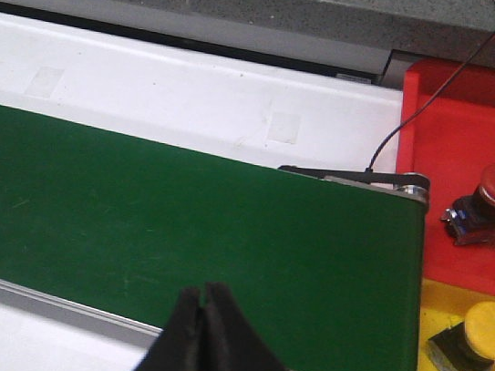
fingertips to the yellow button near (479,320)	24 cm
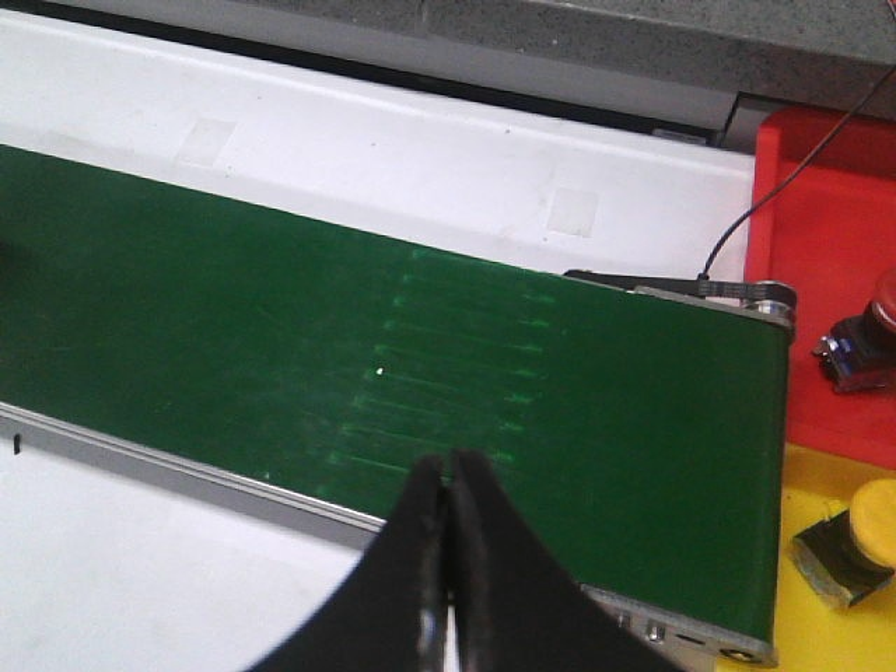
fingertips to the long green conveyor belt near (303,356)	23 cm
